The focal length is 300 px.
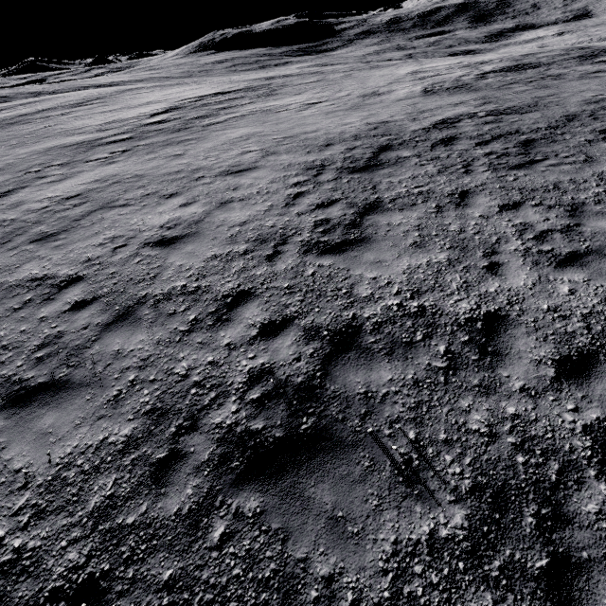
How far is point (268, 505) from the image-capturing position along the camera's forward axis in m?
3.33

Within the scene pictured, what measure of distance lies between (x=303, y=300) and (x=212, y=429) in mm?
2463

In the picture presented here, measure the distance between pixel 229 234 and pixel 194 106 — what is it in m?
20.6

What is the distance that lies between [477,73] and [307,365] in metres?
24.7

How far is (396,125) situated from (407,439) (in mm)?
12151

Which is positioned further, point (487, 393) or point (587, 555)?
point (487, 393)

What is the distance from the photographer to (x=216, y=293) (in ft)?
18.9

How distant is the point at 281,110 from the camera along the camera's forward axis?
56.6 ft

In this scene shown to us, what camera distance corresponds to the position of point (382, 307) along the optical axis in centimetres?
494

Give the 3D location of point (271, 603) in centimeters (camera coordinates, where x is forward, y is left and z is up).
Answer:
(282, 30, -280)

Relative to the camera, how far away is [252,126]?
14.9 m

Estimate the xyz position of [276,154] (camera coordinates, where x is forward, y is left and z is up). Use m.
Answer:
(11.05, 0.98, 5.40)

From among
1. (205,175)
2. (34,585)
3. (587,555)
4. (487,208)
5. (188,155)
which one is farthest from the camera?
(188,155)

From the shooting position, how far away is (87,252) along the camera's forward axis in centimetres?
759

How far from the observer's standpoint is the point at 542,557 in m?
2.78

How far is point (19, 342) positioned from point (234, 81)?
3641 centimetres

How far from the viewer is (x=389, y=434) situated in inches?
144

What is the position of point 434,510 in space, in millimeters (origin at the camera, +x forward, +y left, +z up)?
(3119, -1350, -2140)

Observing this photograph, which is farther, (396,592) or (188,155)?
(188,155)

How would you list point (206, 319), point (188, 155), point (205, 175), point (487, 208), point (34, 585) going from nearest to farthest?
point (34, 585) → point (206, 319) → point (487, 208) → point (205, 175) → point (188, 155)

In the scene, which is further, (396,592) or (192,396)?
(192,396)

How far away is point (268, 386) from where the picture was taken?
14.0ft

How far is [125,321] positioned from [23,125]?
32.2 metres
